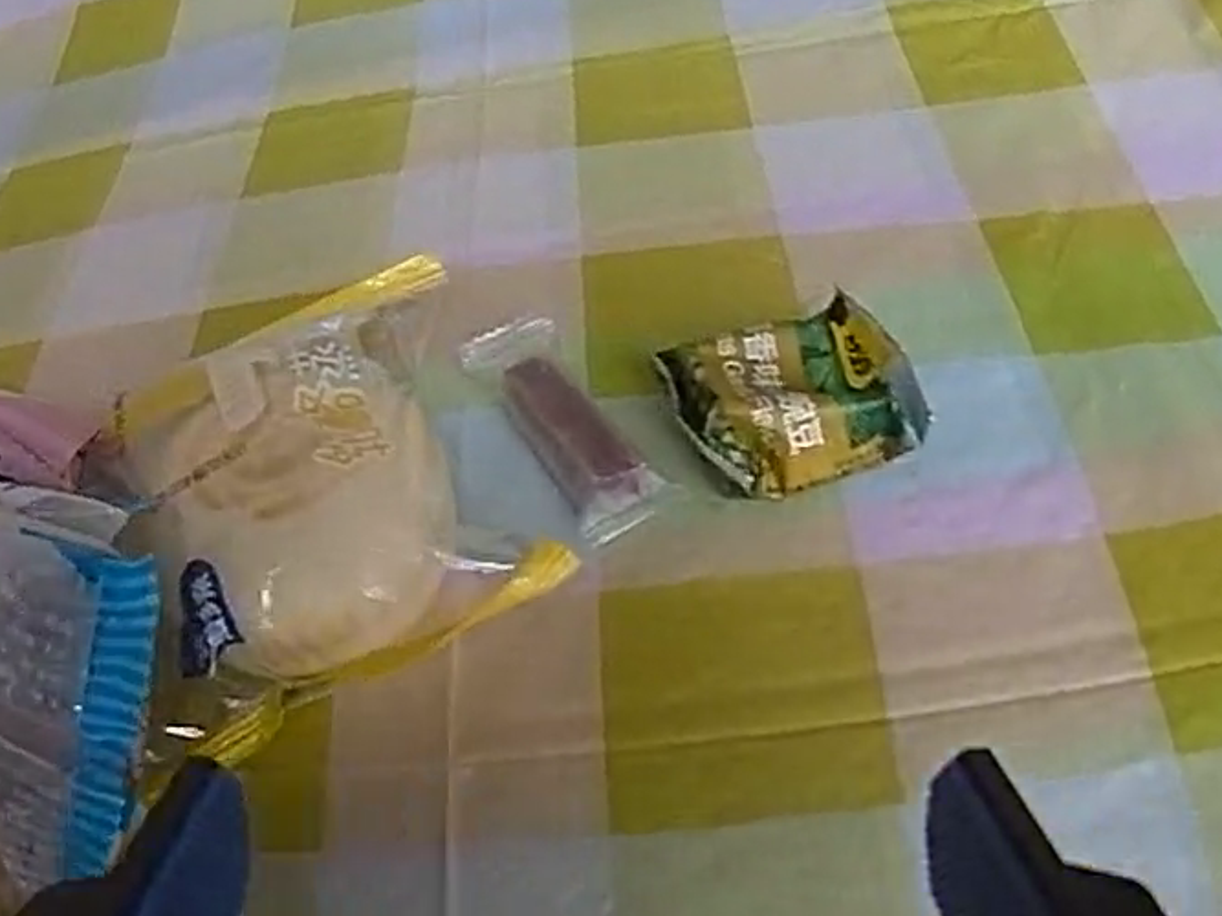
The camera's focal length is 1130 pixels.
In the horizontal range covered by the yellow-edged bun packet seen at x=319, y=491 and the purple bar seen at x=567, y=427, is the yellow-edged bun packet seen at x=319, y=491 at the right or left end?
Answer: left
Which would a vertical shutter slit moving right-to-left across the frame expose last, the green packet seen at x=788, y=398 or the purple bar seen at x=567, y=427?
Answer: the purple bar
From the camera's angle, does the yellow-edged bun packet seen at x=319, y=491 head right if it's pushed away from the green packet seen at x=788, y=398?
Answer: no
